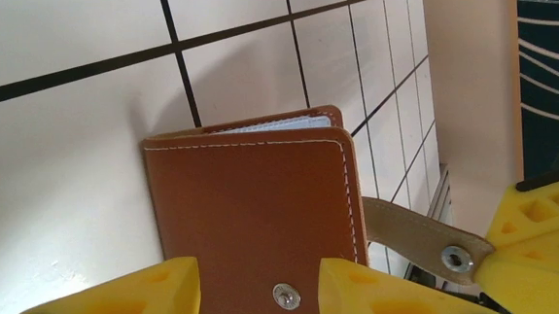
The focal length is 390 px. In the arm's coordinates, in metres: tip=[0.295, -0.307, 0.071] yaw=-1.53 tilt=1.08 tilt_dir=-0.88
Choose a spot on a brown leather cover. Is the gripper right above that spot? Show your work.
Brown leather cover: at (261, 205)
Going straight down, the gripper lands at: (108, 247)
Gap right in the image ≈ 0.017 m
Gap up in the image ≈ 0.015 m
Image right, in the arm's axes = (cos(yaw), sin(yaw)) = (cos(-1.53), sin(-1.53)) = (0.041, -0.999)
Image up, in the arm's axes = (-sin(yaw), cos(yaw)) = (0.999, 0.041)
Move = gap right × image right + gap up × image up = 0.017 × (0.041, -0.999) + 0.015 × (0.999, 0.041) = (0.016, -0.016) m
Goal = tip + move = (0.295, -0.307) + (0.016, -0.016) = (0.311, -0.323) m
Length of the move = √(0.016² + (-0.016)²) = 0.023 m
Lined up (within 0.02 m)? 0.023 ≥ 0.02, so no
